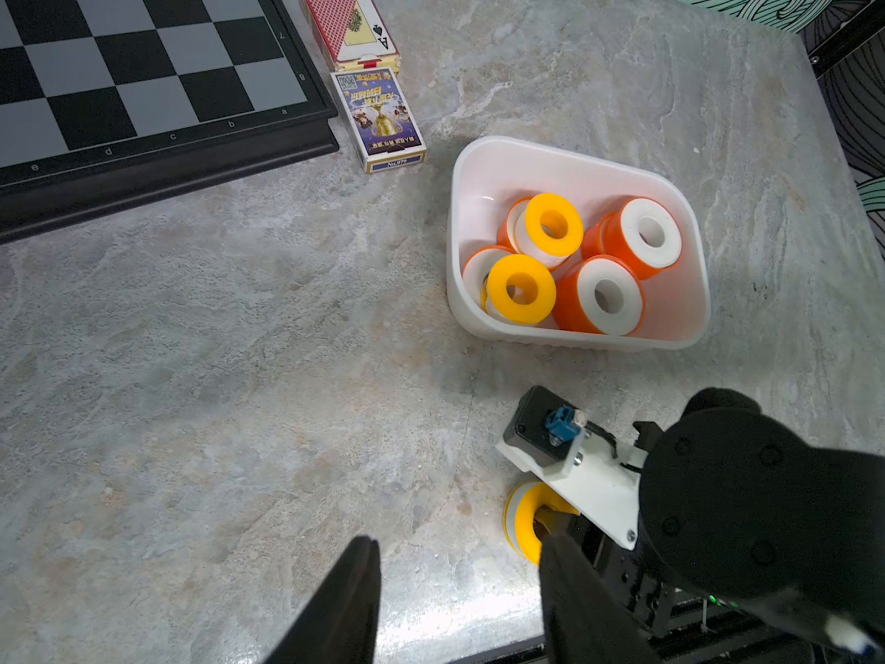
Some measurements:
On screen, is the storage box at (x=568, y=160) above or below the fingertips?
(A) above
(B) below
(A)
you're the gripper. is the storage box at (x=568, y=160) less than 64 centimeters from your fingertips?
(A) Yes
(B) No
(A)
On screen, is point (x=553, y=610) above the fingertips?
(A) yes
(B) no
(B)
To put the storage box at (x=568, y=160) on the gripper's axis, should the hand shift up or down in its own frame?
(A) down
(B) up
(B)
